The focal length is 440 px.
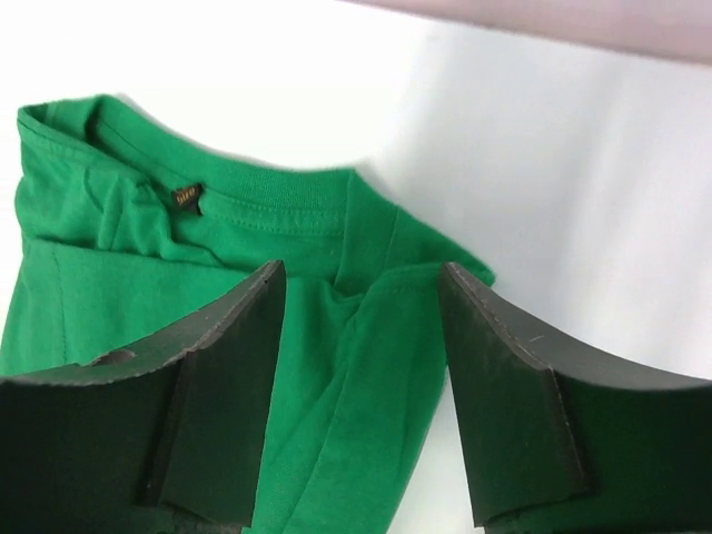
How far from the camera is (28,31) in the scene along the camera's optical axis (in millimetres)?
293

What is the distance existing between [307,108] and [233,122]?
4.4cm

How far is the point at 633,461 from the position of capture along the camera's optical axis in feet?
0.158

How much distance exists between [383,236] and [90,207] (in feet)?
0.566

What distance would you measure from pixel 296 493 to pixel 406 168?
0.556 feet

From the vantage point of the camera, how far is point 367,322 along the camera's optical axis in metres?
0.207

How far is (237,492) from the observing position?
101mm

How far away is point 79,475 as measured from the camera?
50mm

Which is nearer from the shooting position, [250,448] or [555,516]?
[555,516]

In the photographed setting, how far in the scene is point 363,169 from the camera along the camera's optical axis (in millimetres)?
222

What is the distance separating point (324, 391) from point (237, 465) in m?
0.113

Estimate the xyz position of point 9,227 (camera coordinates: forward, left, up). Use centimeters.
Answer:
(27.3, 22.4, 1.2)

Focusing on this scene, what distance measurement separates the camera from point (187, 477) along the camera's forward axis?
0.076 metres

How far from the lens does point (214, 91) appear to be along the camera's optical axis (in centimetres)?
24.7

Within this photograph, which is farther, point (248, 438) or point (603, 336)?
point (603, 336)

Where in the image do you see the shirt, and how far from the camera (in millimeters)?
(112,279), 239 millimeters

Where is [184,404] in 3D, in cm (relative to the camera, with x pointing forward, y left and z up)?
(7.3, 3.0, -2.7)

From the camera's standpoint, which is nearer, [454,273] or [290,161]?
[454,273]
